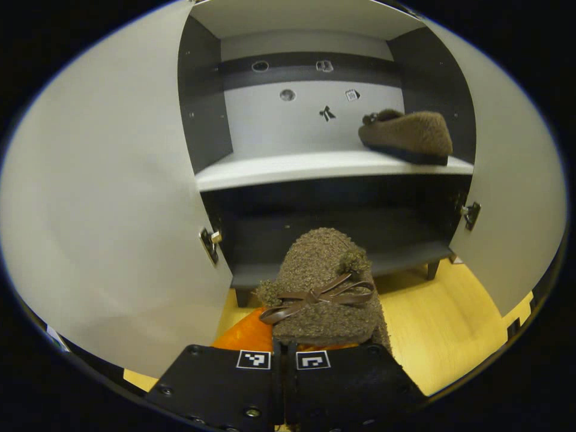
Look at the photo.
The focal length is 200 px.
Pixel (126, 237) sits 0.113 m from the camera.
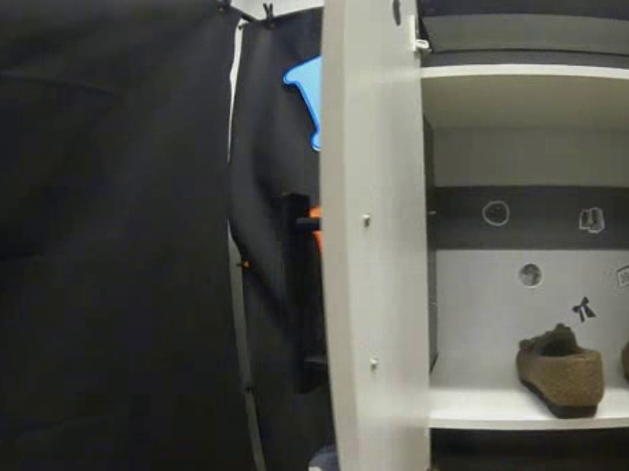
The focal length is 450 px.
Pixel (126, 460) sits 0.880 m from the camera.
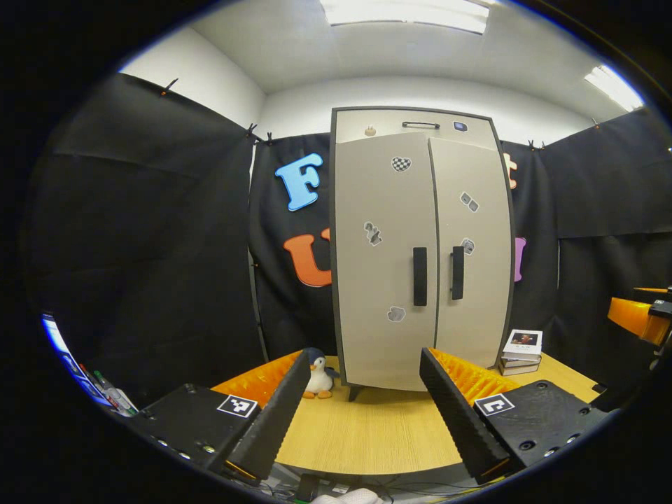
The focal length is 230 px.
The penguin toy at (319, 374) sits 0.754 m from the camera.
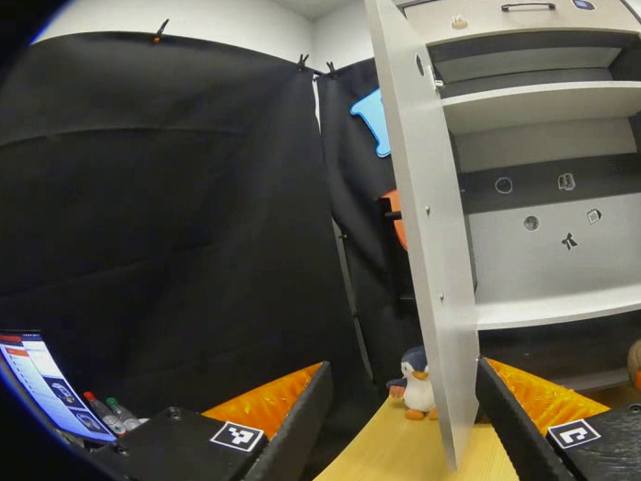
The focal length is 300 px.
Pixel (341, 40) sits 1.590 m from the camera.
